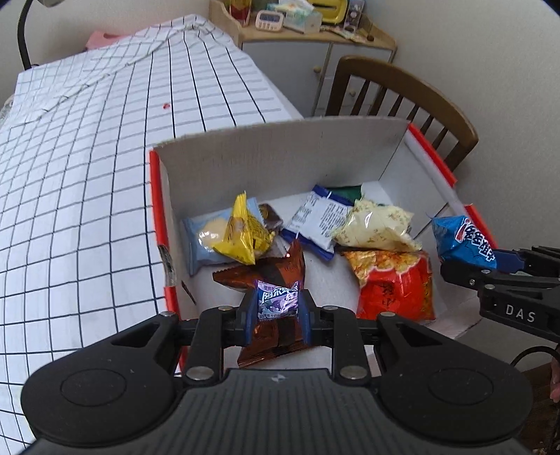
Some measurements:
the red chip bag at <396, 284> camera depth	20.7 centimeters
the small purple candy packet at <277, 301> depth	14.2 centimeters
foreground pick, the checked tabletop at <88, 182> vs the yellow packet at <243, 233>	the yellow packet
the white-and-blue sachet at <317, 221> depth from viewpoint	27.4 centimeters
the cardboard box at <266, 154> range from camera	24.6 centimeters
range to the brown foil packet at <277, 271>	20.3 centimeters
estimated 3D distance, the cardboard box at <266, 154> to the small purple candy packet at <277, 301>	15.5 centimeters
